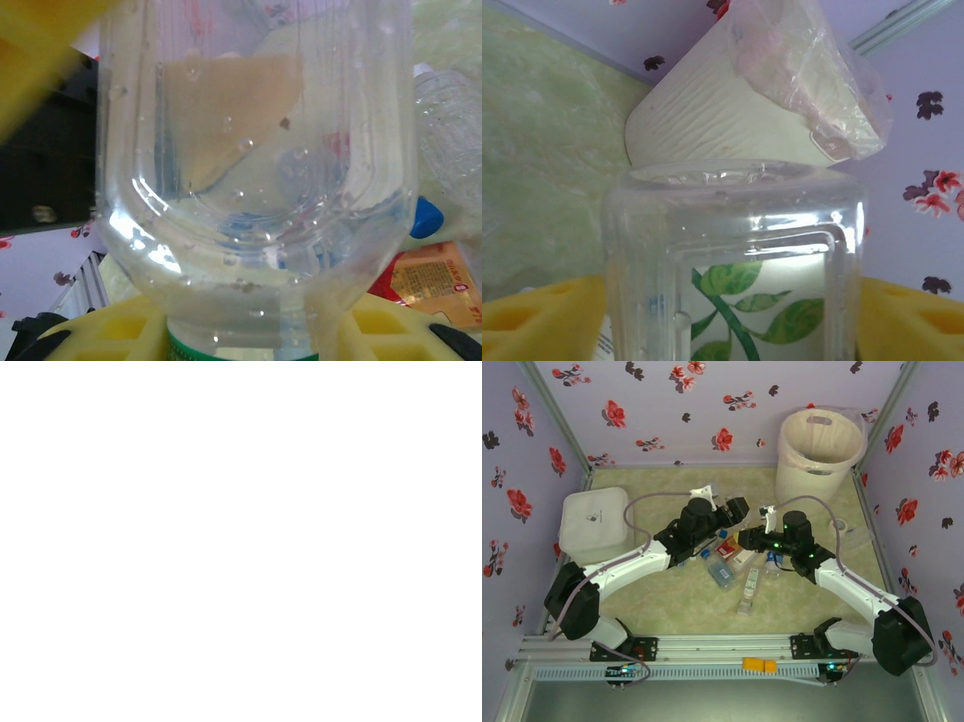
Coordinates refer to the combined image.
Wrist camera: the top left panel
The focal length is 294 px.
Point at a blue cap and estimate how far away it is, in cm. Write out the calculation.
Pixel: (426, 218)
Endpoints: (424, 237), (432, 203)
Apparent size = √((432 − 424)² + (237 − 203)²) = 35 px
True size ≈ 2.8 cm
Distance from the camera = focal length × true size / apparent size = 294 × 2.8 / 35 = 23.5 cm
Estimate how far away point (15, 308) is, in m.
0.65
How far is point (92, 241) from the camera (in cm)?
70.5
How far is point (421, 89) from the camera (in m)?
0.28
